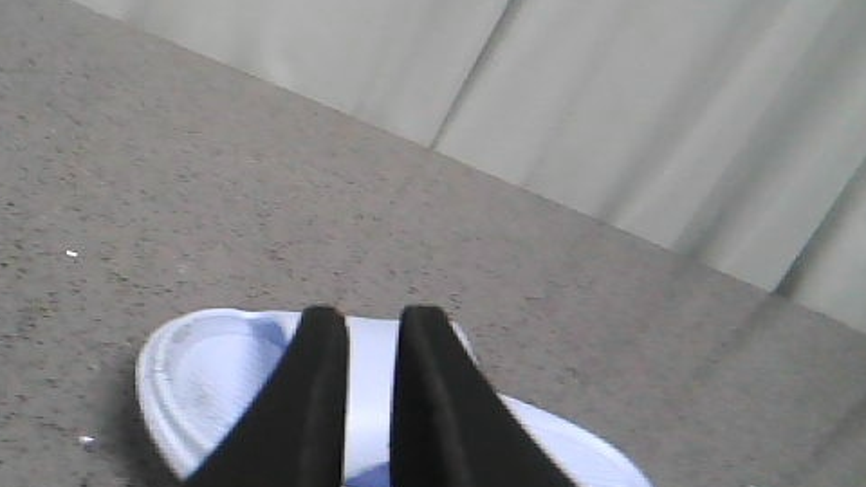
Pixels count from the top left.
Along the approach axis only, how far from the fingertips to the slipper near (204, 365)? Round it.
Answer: Estimated 7 inches.
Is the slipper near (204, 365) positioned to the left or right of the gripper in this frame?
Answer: The slipper near (204, 365)? left.
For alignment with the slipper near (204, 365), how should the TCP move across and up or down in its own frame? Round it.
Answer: Shift 2 inches to the left and 5 inches down.
